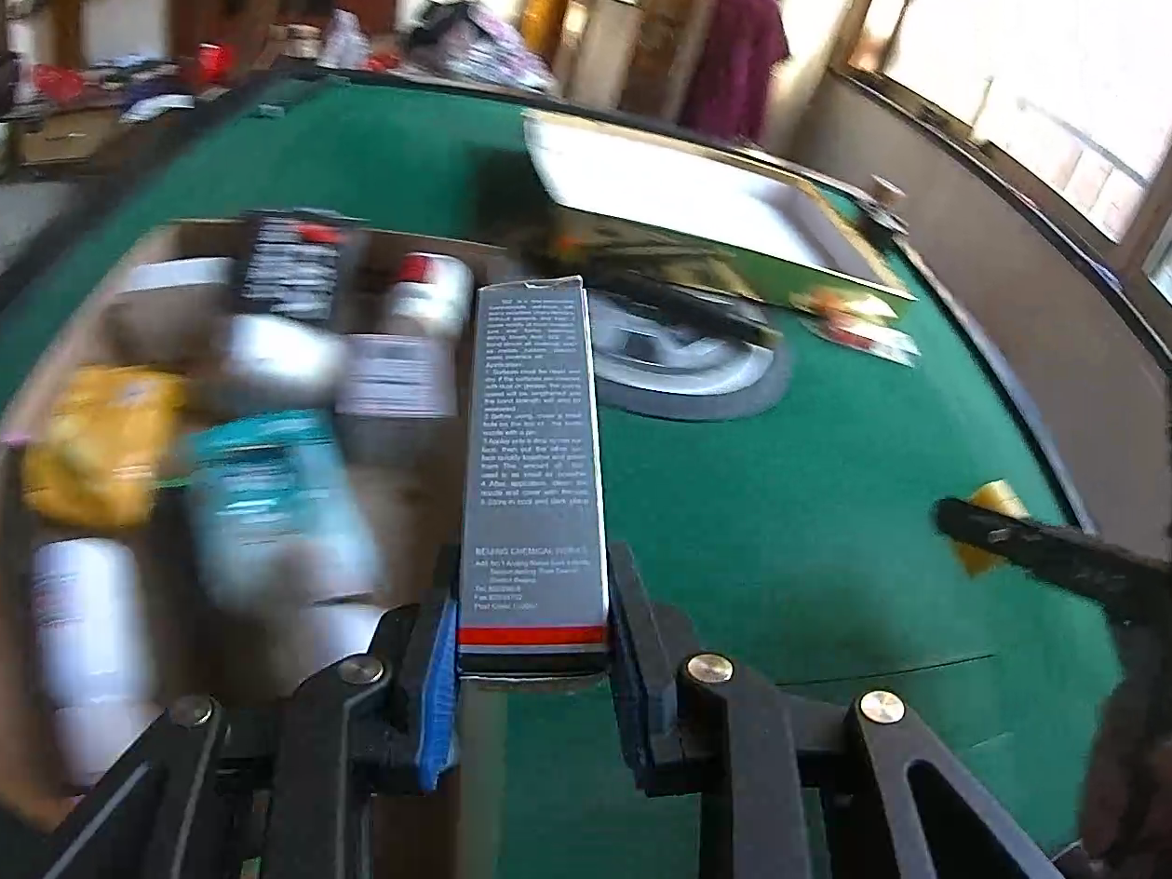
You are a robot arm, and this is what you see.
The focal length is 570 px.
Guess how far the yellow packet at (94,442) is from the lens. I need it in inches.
7.2 in.
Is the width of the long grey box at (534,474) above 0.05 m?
Nope.
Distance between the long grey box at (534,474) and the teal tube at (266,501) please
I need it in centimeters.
12.6 cm.
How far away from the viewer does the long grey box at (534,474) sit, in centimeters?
11.6 cm.
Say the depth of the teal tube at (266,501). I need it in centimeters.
19.2 cm.
